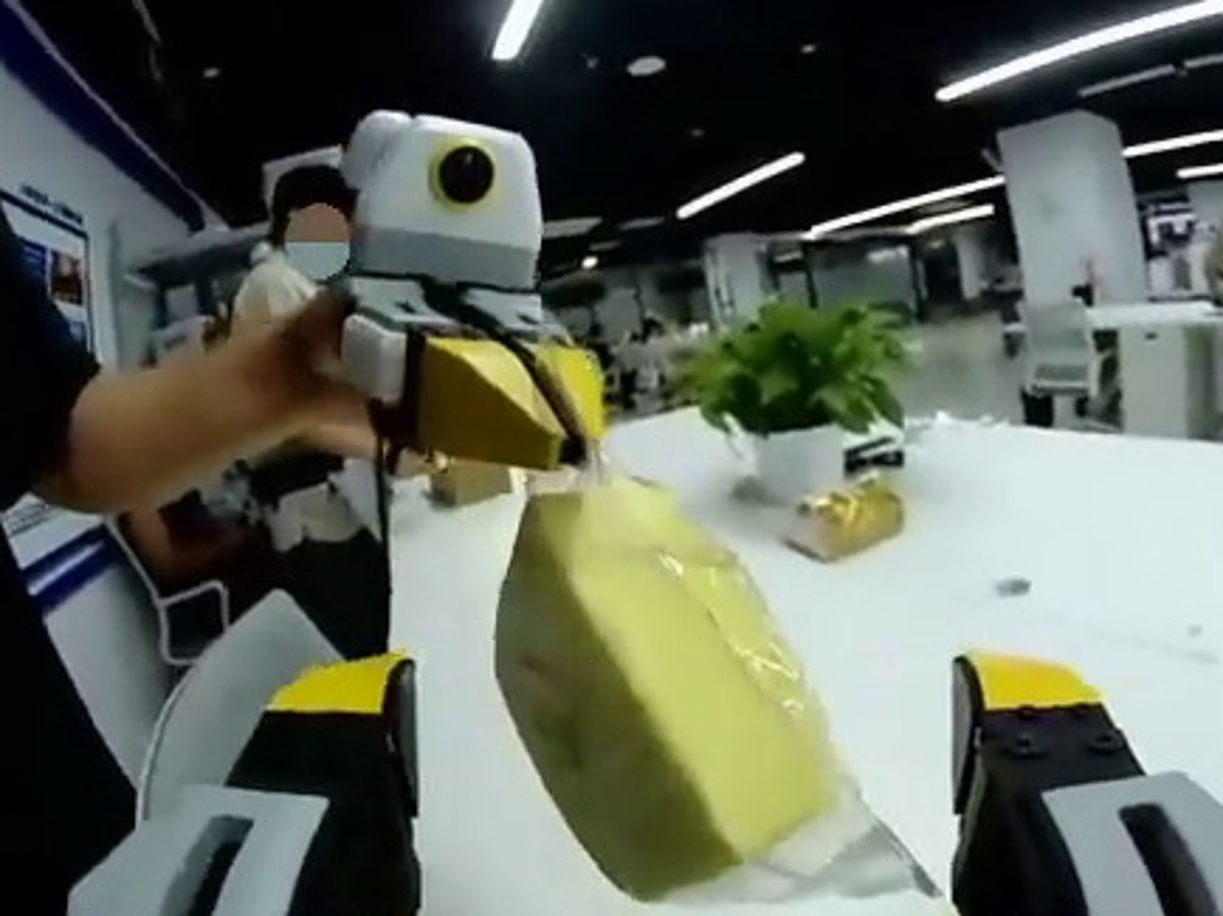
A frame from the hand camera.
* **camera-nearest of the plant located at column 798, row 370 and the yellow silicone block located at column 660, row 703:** the yellow silicone block
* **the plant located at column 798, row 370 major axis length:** 33.5 centimetres
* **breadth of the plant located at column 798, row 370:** 18.3 centimetres
